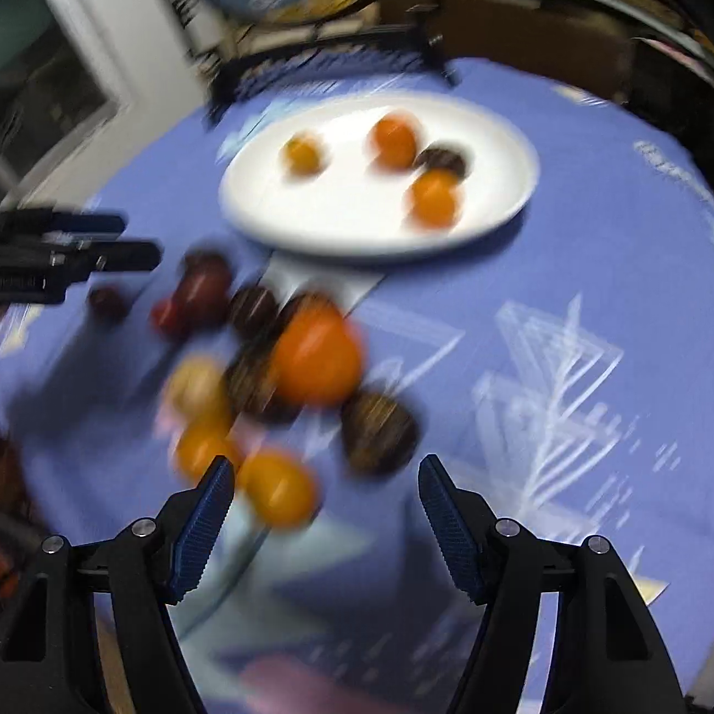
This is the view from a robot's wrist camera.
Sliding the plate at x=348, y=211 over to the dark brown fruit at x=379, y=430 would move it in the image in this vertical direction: down.
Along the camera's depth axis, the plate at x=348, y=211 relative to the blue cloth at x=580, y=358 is farther.
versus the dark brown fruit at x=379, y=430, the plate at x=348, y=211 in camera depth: farther
